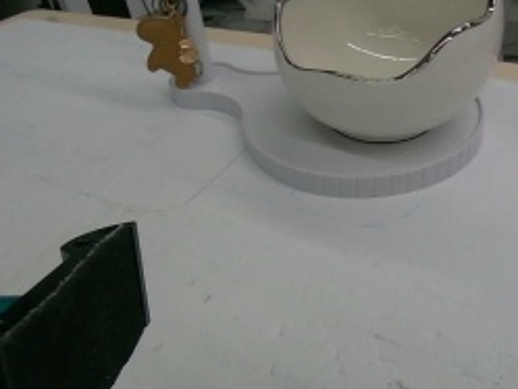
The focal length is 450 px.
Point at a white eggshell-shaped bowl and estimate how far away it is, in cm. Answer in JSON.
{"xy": [390, 36], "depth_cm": 31.2}
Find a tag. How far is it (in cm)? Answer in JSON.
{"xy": [173, 57], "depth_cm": 34.4}
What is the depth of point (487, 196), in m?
0.262
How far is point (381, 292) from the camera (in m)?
0.218
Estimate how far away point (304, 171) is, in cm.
27.2
